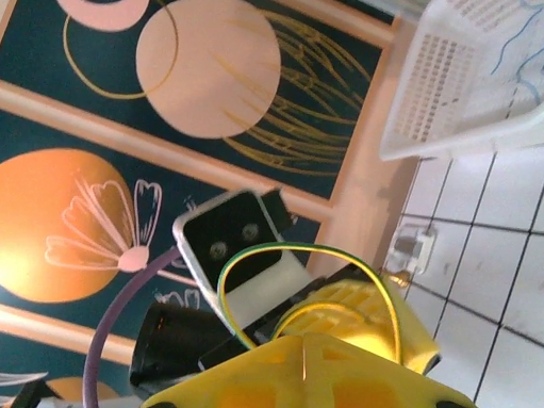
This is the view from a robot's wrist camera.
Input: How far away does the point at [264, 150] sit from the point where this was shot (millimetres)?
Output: about 765 millimetres
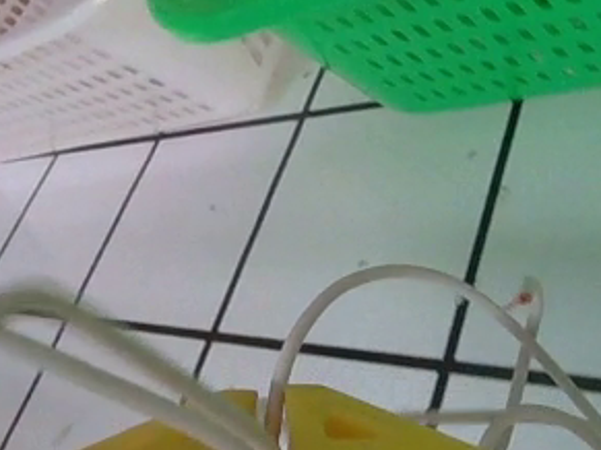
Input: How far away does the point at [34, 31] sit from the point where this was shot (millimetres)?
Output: about 281 millimetres
